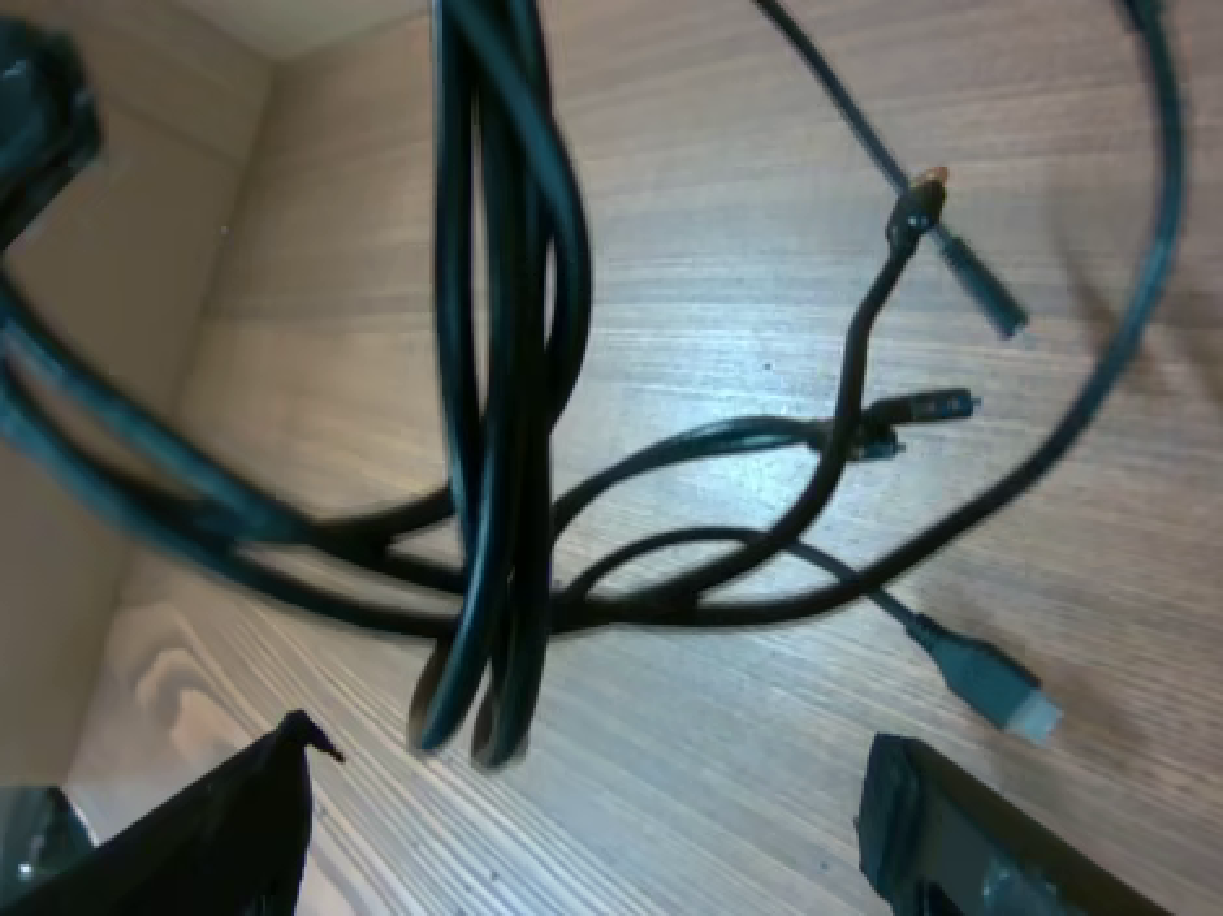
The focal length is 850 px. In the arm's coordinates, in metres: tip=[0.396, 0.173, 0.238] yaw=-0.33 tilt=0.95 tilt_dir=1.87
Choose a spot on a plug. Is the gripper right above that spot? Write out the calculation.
Plug: at (1000, 688)
Spot straight below the gripper: (1082, 741)
Error right in the image ≈ -0.020 m
Error up in the image ≈ 0.016 m
Image right, in the arm's axes = (cos(yaw), sin(yaw)) = (cos(-0.33), sin(-0.33)) = (0.946, -0.324)
Image up, in the arm's axes = (-sin(yaw), cos(yaw)) = (0.324, 0.946)
Move = error right * image right + error up * image up = -0.020 * (0.946, -0.324) + 0.016 * (0.324, 0.946) = (-0.014, 0.022) m
Goal = tip + move = (0.396, 0.173) + (-0.014, 0.022) = (0.382, 0.195) m
Length of the move = sqrt((-0.014)^2 + 0.022^2) = 0.026 m
Lined up (within 0.02 m)? 0.026 >= 0.02, so no
